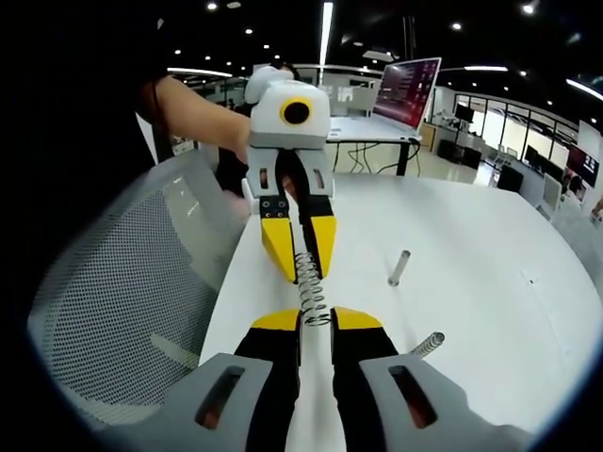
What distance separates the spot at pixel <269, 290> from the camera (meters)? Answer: 0.249 meters.
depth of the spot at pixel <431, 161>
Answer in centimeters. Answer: 361.0 centimeters.
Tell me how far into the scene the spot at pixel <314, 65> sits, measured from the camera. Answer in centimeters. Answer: 423.3 centimeters.
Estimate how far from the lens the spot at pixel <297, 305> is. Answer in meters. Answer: 0.232 meters.
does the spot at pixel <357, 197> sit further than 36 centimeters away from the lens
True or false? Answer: True.
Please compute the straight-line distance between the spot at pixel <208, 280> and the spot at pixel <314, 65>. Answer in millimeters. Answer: 5888 millimeters.
